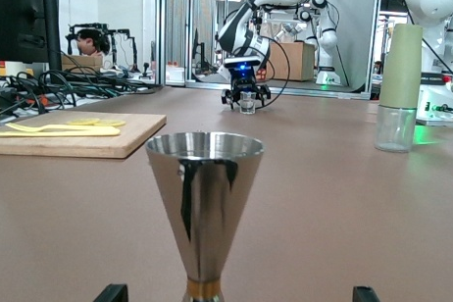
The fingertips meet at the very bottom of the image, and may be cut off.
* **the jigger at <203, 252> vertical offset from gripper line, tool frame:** Up by 24 millimetres
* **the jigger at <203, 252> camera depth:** 146 millimetres
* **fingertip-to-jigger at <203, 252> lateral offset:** Left by 14 millimetres
